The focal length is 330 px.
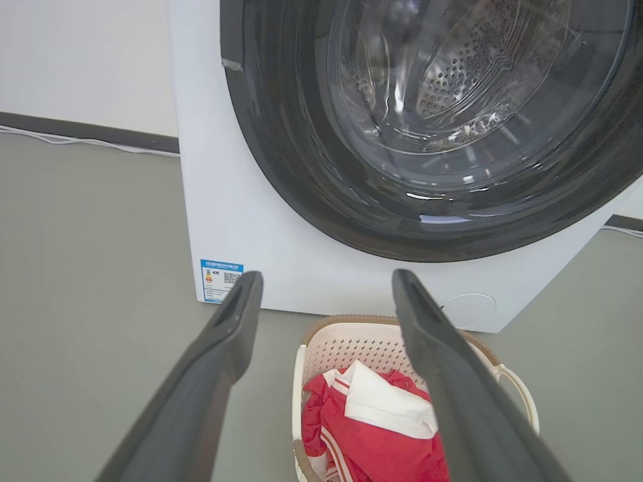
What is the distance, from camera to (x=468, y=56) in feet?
1.172

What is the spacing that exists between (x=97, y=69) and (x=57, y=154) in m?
0.255

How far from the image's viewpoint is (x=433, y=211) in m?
0.420

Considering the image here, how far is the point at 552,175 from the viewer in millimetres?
378

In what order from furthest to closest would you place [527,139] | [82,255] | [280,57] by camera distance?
[82,255]
[527,139]
[280,57]

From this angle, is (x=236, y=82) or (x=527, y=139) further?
(x=527, y=139)

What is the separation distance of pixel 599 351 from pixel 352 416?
2.015ft

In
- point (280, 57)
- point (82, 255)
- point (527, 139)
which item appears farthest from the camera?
point (82, 255)

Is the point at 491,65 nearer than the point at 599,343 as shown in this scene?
Yes

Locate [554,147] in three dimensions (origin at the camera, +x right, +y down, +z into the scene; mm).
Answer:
(272, -109, 368)

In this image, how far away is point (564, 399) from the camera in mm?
590

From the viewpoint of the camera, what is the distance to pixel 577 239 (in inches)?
18.77

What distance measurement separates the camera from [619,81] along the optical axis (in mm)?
310

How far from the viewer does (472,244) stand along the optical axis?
0.440 metres

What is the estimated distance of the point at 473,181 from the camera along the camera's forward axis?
41.3 centimetres

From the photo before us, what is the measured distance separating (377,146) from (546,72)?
212mm

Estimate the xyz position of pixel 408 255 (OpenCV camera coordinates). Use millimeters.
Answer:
(121, 20, 458)

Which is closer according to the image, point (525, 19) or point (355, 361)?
point (525, 19)

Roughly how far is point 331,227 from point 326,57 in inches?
7.70

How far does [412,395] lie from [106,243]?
2.145ft

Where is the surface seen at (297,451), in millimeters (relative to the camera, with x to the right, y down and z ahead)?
(-25, 216, 340)

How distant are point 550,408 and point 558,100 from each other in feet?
1.741

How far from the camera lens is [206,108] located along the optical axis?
34.9cm
